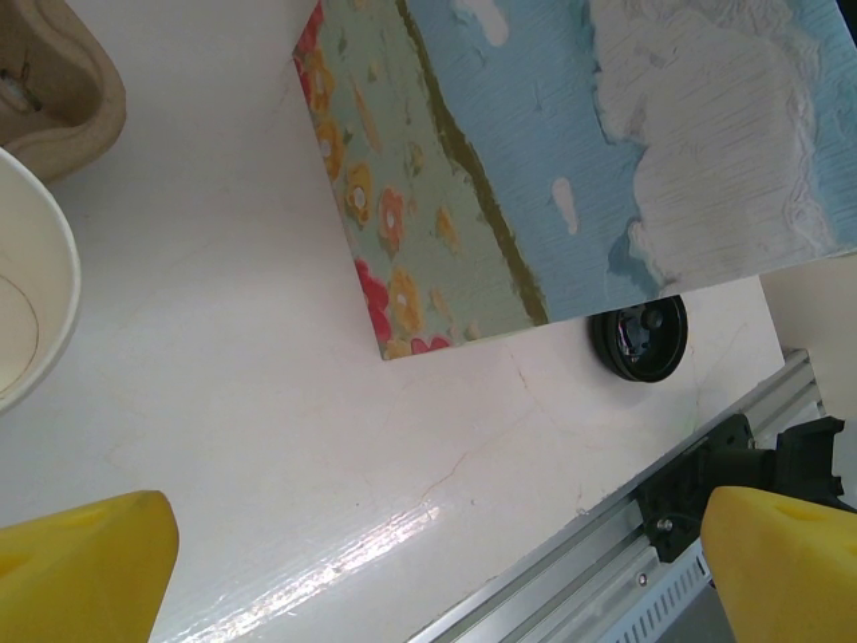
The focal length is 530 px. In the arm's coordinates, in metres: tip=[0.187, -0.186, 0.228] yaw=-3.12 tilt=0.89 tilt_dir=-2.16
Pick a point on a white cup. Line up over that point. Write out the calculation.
White cup: at (40, 264)
Spot straight below the gripper: (197, 476)
Gap right in the image ≈ -0.071 m
Gap up in the image ≈ 0.075 m
Image right, in the arm's axes = (cos(yaw), sin(yaw)) = (cos(-3.12), sin(-3.12)) = (-1.000, -0.022)
Image up, in the arm's axes = (-sin(yaw), cos(yaw)) = (0.022, -1.000)
Move = gap right · image right + gap up · image up = -0.071 · (-1.000, -0.022) + 0.075 · (0.022, -1.000) = (0.073, -0.073) m
New position = tip + move = (0.187, -0.186) + (0.073, -0.073) = (0.260, -0.259) m
Distance to move = √(0.073² + (-0.073)²) = 0.103 m
Lined up before the move (within 0.02 m)? 0.103 ≥ 0.02, so no
